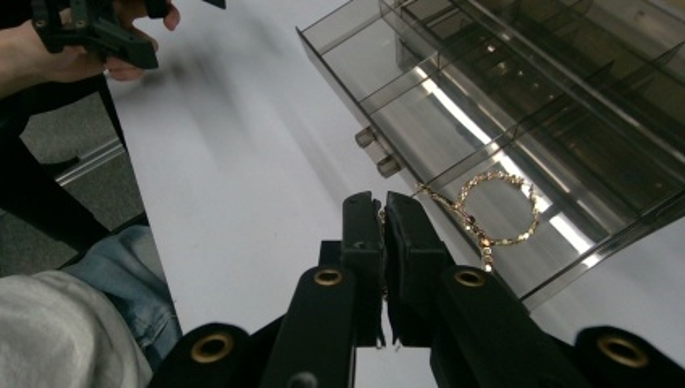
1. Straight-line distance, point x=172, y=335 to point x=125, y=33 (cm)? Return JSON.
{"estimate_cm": 28.7}
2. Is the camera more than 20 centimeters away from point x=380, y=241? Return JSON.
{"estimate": false}
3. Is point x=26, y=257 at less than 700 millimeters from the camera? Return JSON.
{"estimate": false}
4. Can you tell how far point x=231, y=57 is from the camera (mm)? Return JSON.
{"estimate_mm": 397}
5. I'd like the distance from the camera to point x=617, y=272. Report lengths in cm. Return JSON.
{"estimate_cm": 22.7}
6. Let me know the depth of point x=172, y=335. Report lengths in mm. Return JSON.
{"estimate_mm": 363}
